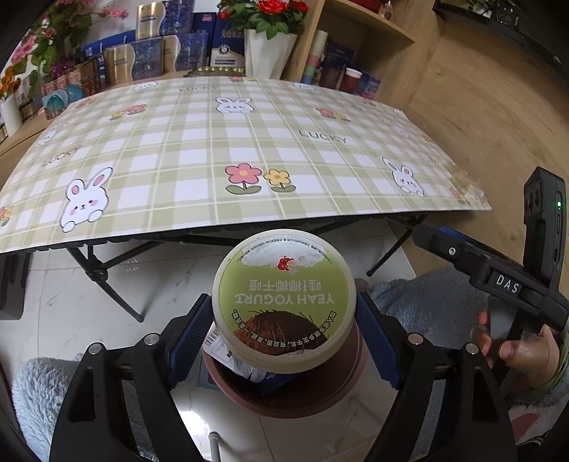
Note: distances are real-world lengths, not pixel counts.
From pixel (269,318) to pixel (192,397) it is 0.559 m.
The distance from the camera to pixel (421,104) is 0.670 m.
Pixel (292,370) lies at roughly 0.096 m from the camera.
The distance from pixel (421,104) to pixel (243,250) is 1.002 m.
